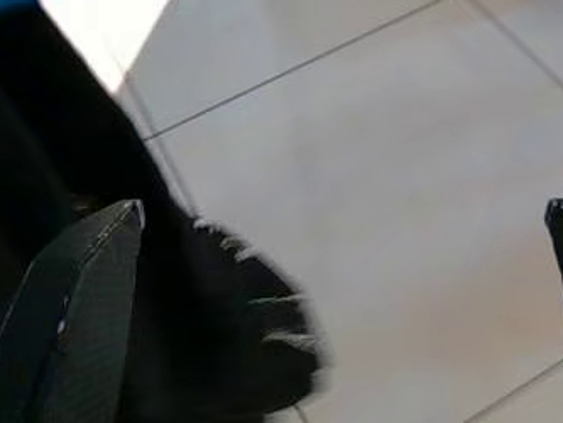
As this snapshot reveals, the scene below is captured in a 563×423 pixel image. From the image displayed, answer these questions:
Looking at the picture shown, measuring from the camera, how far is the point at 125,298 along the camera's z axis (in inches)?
4.02

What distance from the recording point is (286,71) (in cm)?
101.8

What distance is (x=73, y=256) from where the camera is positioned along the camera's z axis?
3.51 inches

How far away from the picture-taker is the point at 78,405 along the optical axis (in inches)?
3.27

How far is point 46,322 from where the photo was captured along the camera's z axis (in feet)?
0.265

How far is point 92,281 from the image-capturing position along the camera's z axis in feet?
0.291

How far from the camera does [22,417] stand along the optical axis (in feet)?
0.235

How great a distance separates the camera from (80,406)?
0.084 m
